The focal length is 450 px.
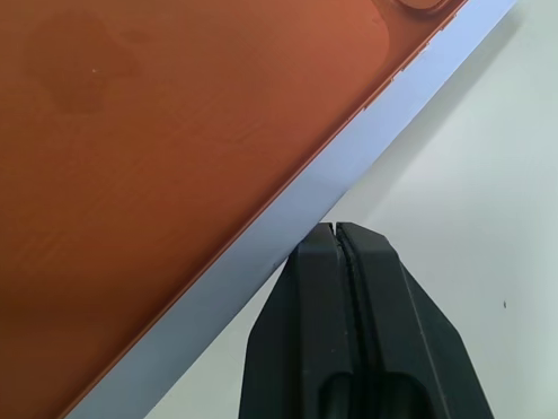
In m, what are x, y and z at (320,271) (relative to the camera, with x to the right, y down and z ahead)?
(0.007, 0.010, 0.074)

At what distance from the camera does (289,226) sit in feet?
0.29

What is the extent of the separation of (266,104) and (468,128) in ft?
0.26

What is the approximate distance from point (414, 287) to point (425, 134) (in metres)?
0.08

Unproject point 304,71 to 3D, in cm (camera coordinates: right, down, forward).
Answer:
(0.6, -3.0, 9.7)

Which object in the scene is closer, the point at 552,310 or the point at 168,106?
the point at 168,106

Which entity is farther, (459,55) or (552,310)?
(552,310)

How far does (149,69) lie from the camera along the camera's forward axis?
3.43 inches

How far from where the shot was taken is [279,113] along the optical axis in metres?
0.09

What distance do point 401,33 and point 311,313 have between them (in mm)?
74

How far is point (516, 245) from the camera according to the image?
14.2 centimetres

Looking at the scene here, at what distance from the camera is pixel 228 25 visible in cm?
9.2

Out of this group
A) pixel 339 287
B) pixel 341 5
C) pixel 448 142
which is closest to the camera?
pixel 339 287

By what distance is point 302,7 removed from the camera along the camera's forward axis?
0.10 m

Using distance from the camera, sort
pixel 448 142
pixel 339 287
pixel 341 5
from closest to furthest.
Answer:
pixel 339 287 < pixel 341 5 < pixel 448 142

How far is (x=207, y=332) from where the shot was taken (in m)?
0.08

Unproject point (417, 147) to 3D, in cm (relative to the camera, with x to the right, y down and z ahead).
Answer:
(4.3, -1.9, 13.6)

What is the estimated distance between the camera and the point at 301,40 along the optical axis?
97 millimetres

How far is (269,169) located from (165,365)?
0.139 ft

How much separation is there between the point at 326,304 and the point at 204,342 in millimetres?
28

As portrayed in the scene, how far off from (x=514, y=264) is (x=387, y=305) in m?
0.10

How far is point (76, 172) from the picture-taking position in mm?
83

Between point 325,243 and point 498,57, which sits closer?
point 325,243
